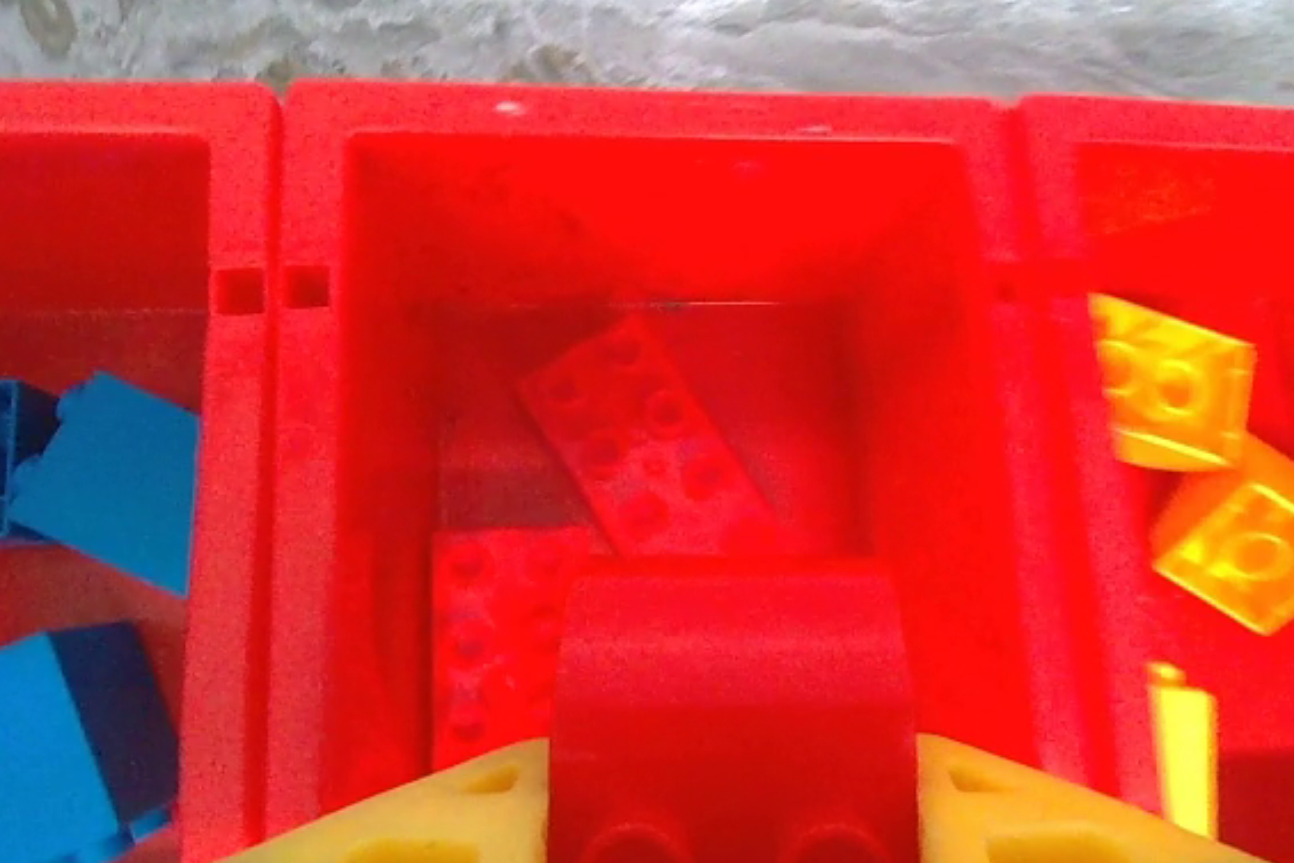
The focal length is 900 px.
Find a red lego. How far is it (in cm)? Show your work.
Position in the image: (731, 852)
Edges: (553, 781), (914, 781)
Size in the image = 914 - 553 = 361 px
Physical size ≈ 2.9 cm
Depth = focal length × physical size / size in the image = 900 × 2.9 / 361 = 7.2 cm
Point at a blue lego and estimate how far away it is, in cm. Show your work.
Position in the image: (111, 486)
Edges: (91, 554), (158, 398)
Size in the image = √((158 - 91)² + (554 - 398)²) = 170 px
Physical size ≈ 3.1 cm
Depth = focal length × physical size / size in the image = 900 × 3.1 / 170 = 16.4 cm
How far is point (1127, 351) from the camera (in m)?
0.210
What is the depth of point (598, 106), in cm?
14.6
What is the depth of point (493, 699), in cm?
17.9
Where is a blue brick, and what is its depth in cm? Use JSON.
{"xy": [12, 417], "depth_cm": 17.3}
